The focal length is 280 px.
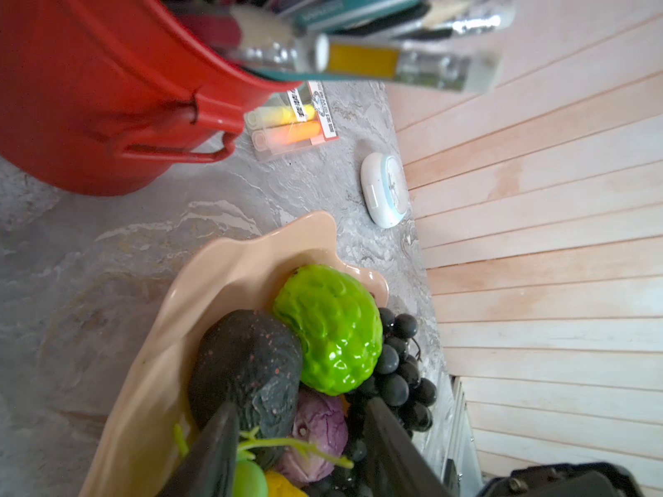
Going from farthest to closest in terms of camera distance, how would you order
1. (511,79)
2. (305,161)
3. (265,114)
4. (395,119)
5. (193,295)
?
(395,119) → (511,79) → (305,161) → (265,114) → (193,295)

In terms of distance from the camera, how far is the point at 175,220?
0.17m

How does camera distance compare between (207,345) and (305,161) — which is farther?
(305,161)

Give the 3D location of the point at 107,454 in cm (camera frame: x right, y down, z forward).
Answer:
(-7.2, 6.2, 8.0)

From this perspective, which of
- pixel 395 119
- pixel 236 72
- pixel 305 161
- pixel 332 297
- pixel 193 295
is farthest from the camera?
pixel 395 119

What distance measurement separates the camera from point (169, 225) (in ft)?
0.53

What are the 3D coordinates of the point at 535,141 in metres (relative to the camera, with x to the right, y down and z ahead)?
(0.375, -0.185, 0.572)

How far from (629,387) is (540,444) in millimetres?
231

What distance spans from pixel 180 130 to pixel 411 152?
0.65 m

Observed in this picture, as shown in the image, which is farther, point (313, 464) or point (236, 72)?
point (313, 464)

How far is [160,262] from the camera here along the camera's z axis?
0.504 feet

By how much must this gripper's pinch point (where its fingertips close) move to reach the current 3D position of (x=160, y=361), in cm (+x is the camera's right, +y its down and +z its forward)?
(-5.7, -1.1, 1.1)

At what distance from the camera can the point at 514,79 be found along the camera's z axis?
55.9 centimetres

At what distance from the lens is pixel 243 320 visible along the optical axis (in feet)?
0.44

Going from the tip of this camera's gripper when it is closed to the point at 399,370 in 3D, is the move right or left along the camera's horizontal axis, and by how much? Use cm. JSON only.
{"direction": "right", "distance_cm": 5.7}

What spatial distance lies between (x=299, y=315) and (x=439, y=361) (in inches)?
21.59

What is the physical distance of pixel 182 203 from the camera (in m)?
0.17

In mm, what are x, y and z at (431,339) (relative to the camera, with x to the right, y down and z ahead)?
(201, 176, 595)

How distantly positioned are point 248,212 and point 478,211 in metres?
0.57

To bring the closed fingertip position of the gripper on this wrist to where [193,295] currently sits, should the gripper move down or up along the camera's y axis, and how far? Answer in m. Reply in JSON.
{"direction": "up", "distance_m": 0.035}

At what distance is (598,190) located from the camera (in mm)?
556

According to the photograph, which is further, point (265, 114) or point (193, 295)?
point (265, 114)

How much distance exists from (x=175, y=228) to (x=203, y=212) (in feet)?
0.08

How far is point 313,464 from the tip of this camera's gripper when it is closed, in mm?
101

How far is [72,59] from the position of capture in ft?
0.22

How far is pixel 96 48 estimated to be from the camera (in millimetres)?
62

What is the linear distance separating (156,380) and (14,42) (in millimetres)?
109
